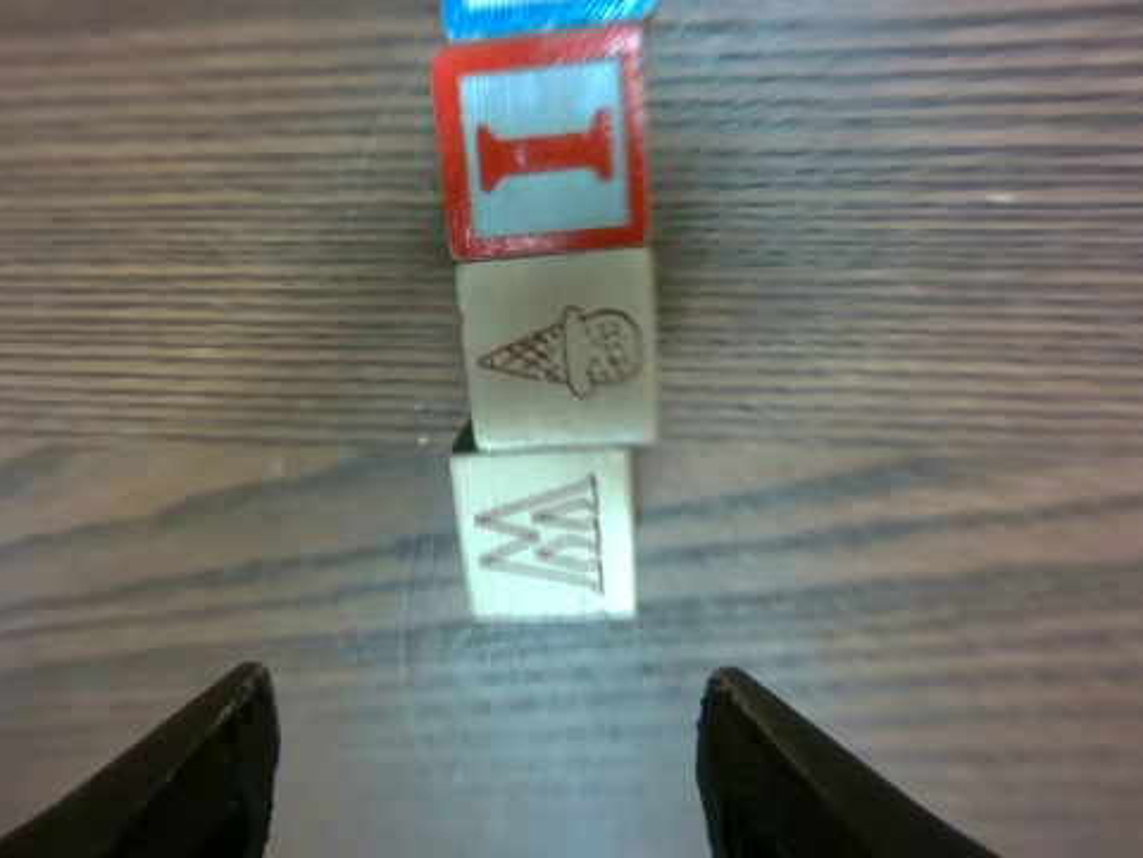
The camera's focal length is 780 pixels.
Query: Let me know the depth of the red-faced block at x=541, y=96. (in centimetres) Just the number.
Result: 10.8
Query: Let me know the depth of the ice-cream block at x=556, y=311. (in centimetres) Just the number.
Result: 11.6
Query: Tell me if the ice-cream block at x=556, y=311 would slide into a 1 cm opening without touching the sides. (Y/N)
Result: N.
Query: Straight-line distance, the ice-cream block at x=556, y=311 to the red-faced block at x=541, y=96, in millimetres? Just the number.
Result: 30
